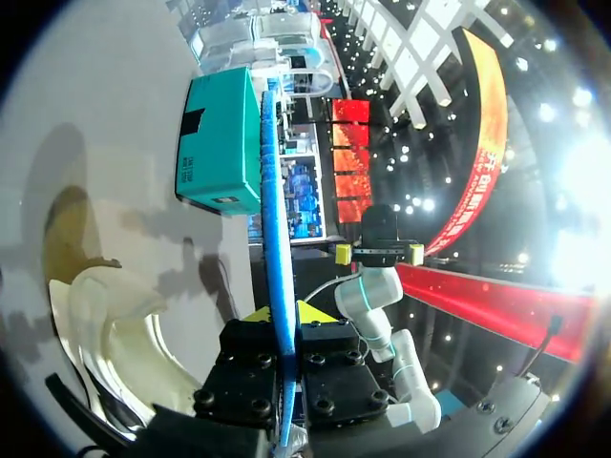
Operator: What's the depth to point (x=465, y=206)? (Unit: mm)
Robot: About 3248 millimetres
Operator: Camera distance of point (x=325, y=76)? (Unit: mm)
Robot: About 4682 millimetres
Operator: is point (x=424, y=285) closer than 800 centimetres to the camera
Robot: Yes
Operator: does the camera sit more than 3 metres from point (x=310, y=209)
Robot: Yes
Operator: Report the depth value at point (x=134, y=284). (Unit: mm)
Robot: About 195 millimetres
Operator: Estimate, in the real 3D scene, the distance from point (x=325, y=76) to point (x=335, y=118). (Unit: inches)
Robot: About 64 inches
